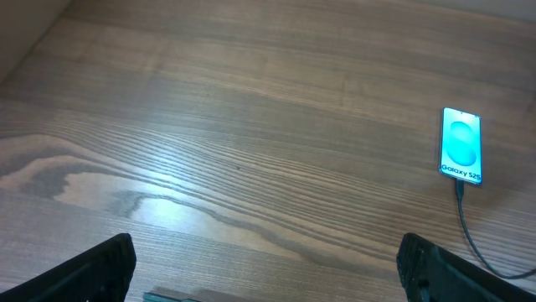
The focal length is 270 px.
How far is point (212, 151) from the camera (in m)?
0.464
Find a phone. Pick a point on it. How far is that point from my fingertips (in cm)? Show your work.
Where the fingertips would meet: pixel (265, 248), depth ~ 9.5 cm
Phone: pixel (461, 166), depth ~ 46.6 cm
Ahead = object depth - fingertip depth = 46.6 - 9.5 = 37.1 cm
Right of the fingertips ~ 33.4 cm
Down from the fingertips ~ -0.8 cm
Straight-line distance = sqrt(ahead**2 + right**2 + down**2) = sqrt(37.1**2 + 33.4**2 + (-0.8)**2) = 49.9 cm
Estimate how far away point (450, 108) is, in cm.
52.1
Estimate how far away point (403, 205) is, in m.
0.434
